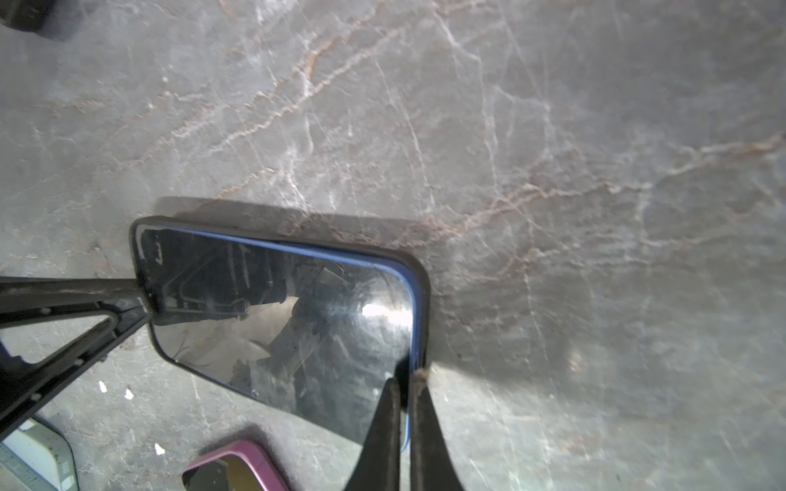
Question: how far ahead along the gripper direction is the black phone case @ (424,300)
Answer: 20 mm

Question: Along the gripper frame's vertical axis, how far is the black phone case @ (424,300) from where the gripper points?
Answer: up by 21 mm

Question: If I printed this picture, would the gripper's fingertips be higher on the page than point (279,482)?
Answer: yes

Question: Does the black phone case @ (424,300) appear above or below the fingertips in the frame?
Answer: above

